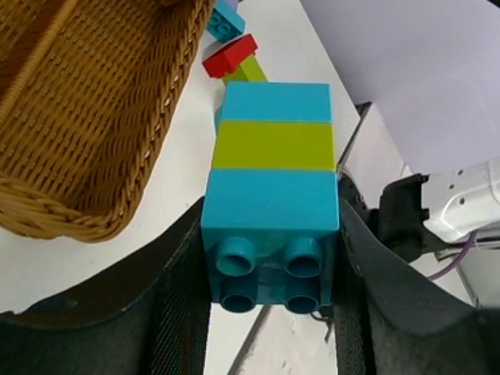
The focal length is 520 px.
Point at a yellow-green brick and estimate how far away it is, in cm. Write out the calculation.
Pixel: (248, 144)
Edge pixels: (217, 144), (334, 147)
Apparent size = √((334 - 217)² + (147 - 144)²) = 117 px
Real size ≈ 3.0 cm
Depth = focal length · real size / apparent size = 520 · 3.0 / 117 = 13.3 cm
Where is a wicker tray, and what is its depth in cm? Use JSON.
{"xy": [35, 44], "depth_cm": 32.7}
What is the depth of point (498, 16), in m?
0.733
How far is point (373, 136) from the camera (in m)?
0.842
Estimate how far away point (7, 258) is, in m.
0.333
